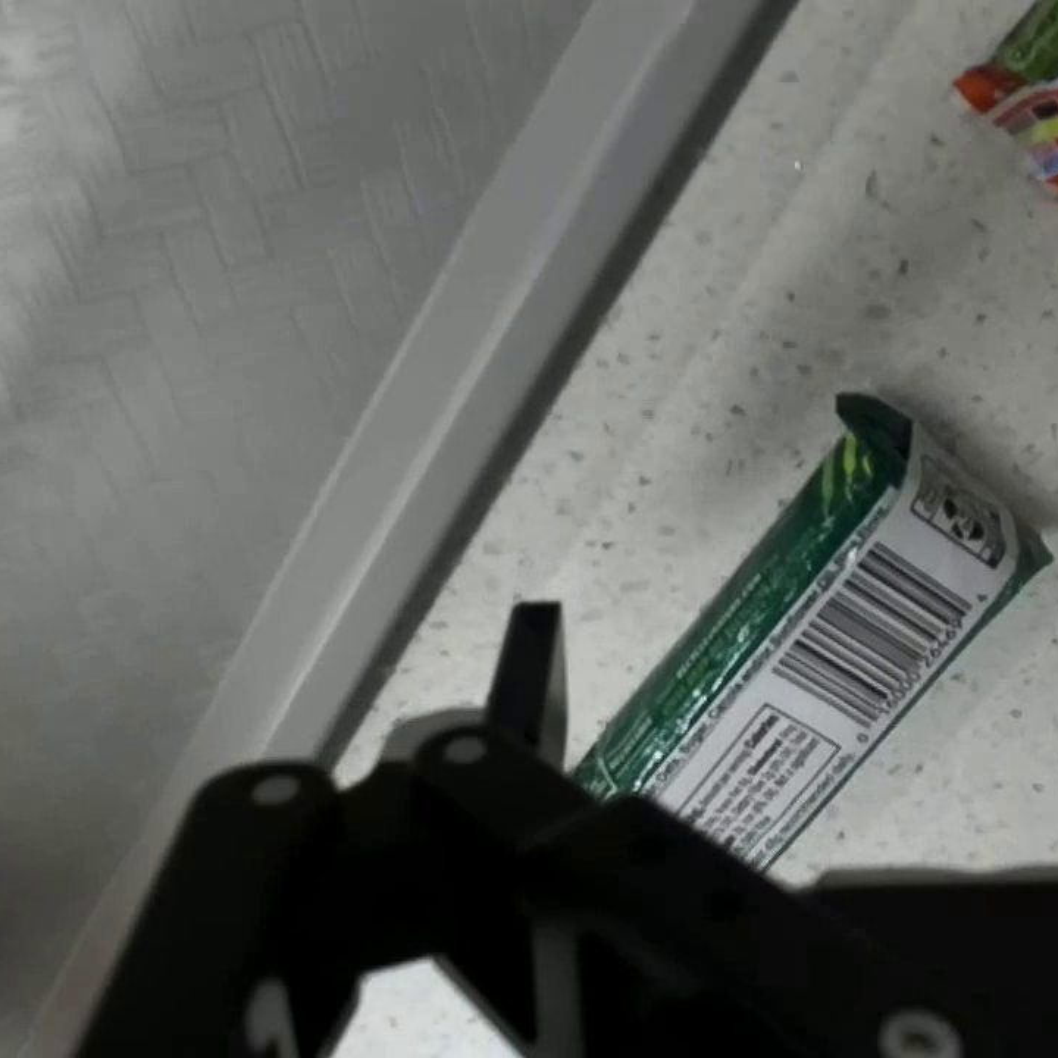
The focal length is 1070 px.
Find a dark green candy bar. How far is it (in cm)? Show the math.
Location: (819, 647)
Edges: (725, 585), (906, 713)
Span in pixels = √((906 - 725)² + (713 - 585)²) = 222 px
Real span ≈ 4.3 cm
Distance = focal length · real span / span in pixels = 1070 · 4.3 / 222 = 20.7 cm
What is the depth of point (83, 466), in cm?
18.8
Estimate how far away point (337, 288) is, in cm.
18.1
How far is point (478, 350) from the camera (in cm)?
17.8
